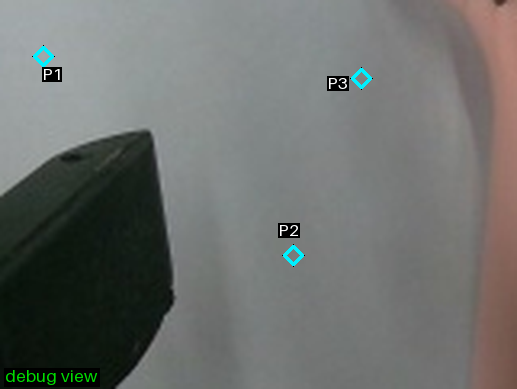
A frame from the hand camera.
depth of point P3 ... 0.131 metres
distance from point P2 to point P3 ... 0.036 metres
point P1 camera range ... 0.151 metres
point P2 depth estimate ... 0.137 metres
